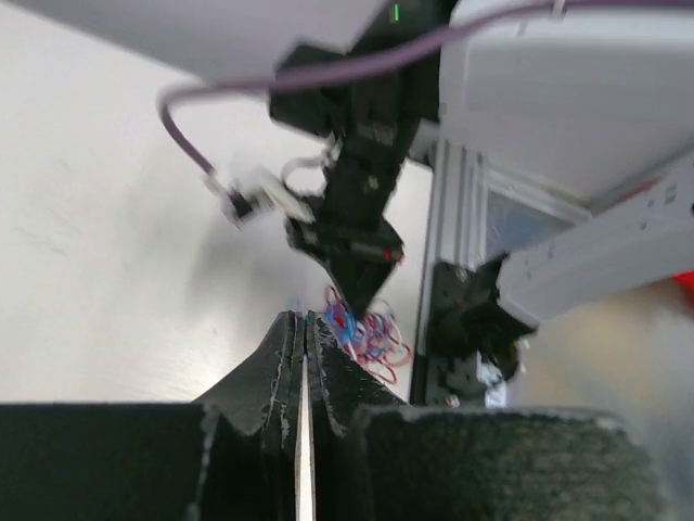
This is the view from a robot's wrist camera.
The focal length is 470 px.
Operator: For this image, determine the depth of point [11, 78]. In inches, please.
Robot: 20.4 in
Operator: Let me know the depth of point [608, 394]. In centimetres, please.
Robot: 66.7 cm
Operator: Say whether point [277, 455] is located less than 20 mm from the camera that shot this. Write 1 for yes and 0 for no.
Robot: 0
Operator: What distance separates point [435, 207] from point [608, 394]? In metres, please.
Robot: 0.349 m
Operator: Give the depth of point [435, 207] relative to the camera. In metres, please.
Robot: 0.680 m
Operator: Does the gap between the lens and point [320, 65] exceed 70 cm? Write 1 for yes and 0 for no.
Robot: 0
